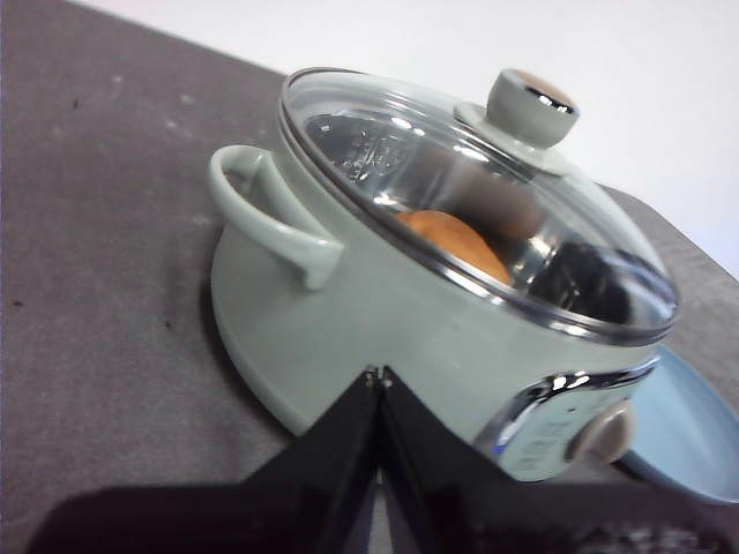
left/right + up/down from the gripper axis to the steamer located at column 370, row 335 0.3 cm to the left, then 2.7 cm down
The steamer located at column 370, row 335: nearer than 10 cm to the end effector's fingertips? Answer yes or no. Yes
